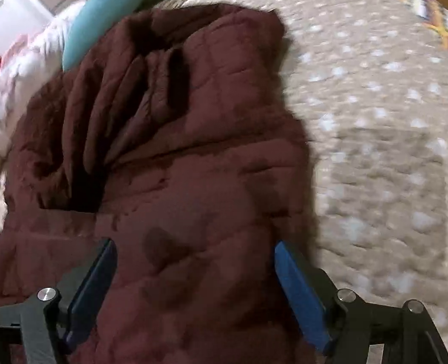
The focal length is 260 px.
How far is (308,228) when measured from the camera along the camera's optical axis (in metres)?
0.164

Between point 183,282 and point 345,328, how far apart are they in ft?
0.309

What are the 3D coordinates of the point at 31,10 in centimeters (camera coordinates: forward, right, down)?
(135.2, -154.0, -141.8)

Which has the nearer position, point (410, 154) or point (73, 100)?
point (410, 154)

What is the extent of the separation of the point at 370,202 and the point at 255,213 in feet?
0.263

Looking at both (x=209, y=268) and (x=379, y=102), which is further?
(x=379, y=102)

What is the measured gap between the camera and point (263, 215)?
0.149 metres

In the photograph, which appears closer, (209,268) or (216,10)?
(209,268)

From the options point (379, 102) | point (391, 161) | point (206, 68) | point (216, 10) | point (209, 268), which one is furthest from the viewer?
point (216, 10)

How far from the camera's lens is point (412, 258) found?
124 millimetres

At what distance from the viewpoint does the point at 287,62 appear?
0.836 ft

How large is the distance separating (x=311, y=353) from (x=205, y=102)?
0.196 metres

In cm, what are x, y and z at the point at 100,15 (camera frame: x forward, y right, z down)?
(57.5, -33.9, -47.7)

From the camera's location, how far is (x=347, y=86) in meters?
0.205

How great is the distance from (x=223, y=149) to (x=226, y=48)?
103 millimetres

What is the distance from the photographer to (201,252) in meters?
0.143

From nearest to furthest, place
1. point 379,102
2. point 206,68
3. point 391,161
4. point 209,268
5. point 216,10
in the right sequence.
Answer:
point 209,268, point 391,161, point 379,102, point 206,68, point 216,10

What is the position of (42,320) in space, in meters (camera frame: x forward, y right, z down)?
(0.054, -0.050, 0.041)

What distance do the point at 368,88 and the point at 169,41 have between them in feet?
0.736

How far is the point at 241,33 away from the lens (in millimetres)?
227

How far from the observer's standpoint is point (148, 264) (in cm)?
14.7

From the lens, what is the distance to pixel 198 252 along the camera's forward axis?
0.144 metres

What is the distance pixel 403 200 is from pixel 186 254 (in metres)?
0.143
